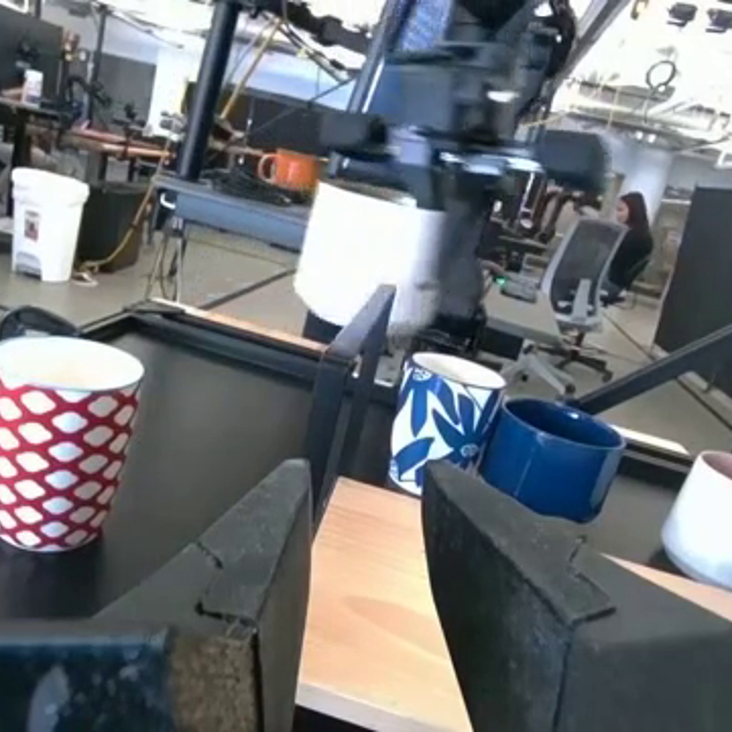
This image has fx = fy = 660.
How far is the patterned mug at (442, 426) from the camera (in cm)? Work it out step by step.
Real span ≈ 7.5 cm
Edge pixels: (396, 418), (486, 435)
Span in pixels = √((486 - 396)² + (435 - 418)²) = 92 px
Distance = focal length · real span / span in pixels = 660 · 7.5 / 92 = 53.8 cm
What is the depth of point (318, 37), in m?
1.315
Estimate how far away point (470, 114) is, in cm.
39.9
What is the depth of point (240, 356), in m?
0.806
